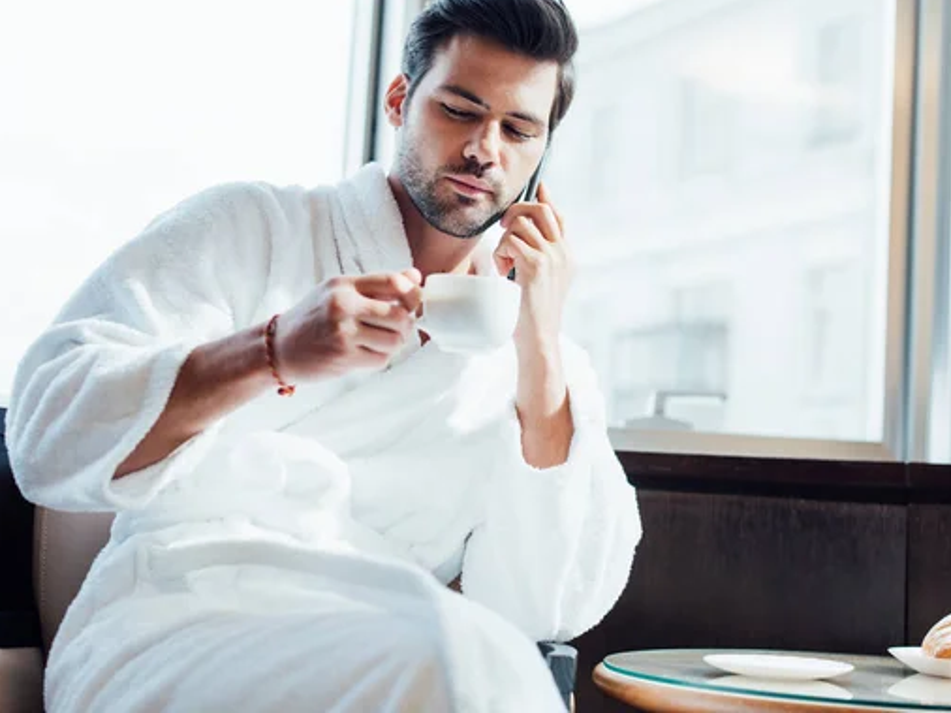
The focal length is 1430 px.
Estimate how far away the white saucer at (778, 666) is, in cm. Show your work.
Edge pixels: (703, 660), (853, 671)
True span ≈ 18.6 cm
Apparent span = √((853 - 703)² + (671 - 660)²) = 150 px
Depth = focal length · true span / apparent span = 1430 · 18.6 / 150 = 177.3 cm
